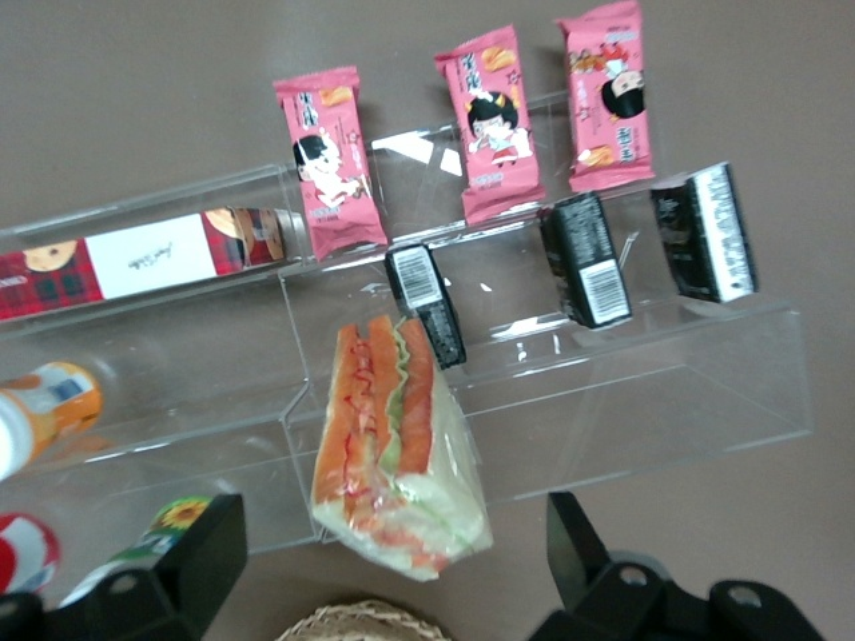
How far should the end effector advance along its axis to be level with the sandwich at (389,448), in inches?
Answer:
About 1.5 inches.
